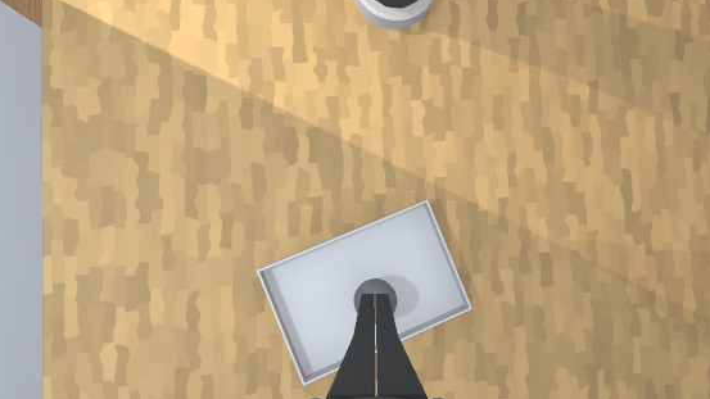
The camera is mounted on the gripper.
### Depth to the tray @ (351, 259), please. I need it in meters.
0.37

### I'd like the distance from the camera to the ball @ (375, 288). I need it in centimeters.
34

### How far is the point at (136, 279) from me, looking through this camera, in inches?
14

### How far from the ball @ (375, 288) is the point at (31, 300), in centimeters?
59

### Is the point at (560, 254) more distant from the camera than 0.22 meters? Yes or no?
Yes

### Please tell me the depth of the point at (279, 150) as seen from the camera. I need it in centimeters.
38

